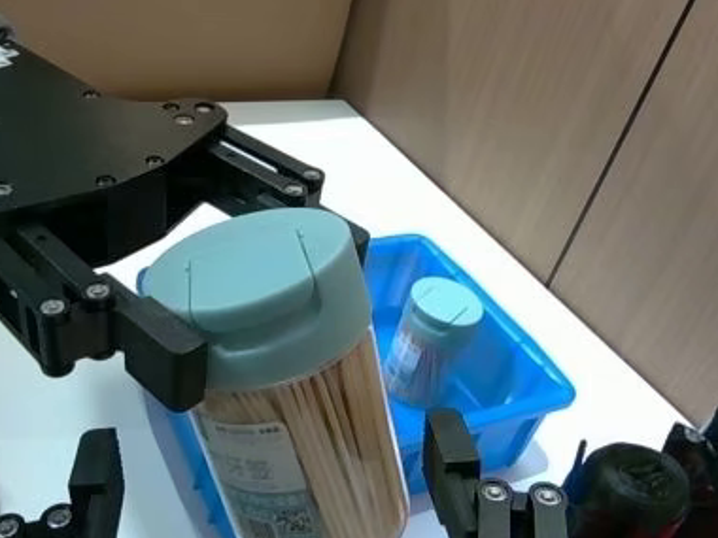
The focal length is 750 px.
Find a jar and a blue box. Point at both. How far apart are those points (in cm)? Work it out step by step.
Jar: pixel (293, 429), depth ≈ 15.9 cm
Blue box: pixel (537, 391), depth ≈ 48.0 cm
Offset across the image ≈ 18.8 cm
Depth offset = 48.0 - 15.9 = 32.1 cm
Total distance = √(offset across the image² + depth offset²) = √(18.8² + 32.1²) = 37.2 cm
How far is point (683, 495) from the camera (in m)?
0.282
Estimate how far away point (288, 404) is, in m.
0.157
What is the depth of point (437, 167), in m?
0.803
